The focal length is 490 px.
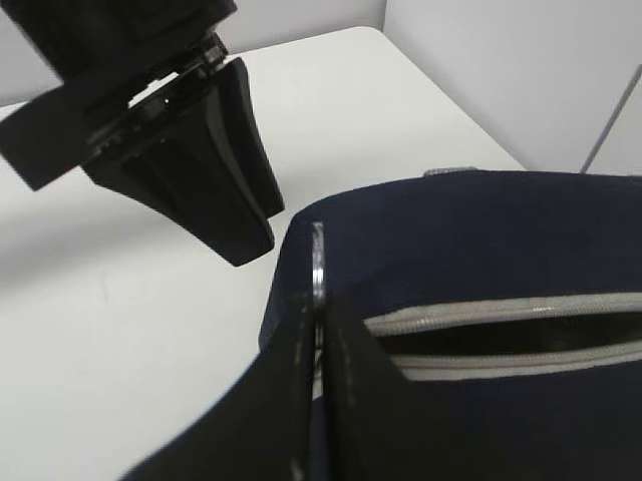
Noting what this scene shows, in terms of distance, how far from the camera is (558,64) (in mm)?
442

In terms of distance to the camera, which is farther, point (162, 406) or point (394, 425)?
point (162, 406)

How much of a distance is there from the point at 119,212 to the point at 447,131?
35.9 centimetres

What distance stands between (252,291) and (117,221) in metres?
0.160

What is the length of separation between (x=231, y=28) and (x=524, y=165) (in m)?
0.408

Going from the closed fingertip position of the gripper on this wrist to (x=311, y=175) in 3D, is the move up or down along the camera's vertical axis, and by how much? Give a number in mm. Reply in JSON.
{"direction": "up", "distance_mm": 74}

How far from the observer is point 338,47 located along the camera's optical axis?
2.253 ft

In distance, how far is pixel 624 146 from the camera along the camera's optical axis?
401 millimetres

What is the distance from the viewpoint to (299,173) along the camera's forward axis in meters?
0.516

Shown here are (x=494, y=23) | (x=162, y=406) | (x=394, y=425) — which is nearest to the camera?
(x=394, y=425)

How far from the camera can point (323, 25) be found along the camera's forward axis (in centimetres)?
70.7

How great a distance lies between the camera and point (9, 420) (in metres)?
0.348

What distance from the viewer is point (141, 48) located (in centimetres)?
16.8

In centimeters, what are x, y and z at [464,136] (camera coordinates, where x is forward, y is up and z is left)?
(54.8, 9.5, -15.7)

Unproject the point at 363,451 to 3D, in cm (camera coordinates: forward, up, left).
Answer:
(6.0, -2.8, -0.5)

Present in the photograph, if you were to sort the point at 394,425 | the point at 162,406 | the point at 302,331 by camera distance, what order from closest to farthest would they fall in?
the point at 394,425 → the point at 302,331 → the point at 162,406

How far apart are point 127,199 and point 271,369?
0.453m

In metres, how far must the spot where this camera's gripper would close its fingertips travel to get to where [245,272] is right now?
0.316

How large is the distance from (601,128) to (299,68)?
0.377 meters

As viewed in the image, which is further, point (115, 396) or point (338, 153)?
point (338, 153)

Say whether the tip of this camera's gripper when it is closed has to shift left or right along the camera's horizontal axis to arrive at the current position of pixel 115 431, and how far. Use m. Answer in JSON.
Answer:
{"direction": "left", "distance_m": 0.141}

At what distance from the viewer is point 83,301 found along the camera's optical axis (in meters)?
0.414

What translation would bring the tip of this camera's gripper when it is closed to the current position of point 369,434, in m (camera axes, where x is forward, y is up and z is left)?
(-0.056, -0.002, -0.007)

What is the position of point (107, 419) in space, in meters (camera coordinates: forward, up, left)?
(0.346, -0.138, 0.150)

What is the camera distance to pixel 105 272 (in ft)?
1.422

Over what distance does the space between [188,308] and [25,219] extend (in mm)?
204

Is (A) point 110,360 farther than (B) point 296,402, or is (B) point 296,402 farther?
(A) point 110,360
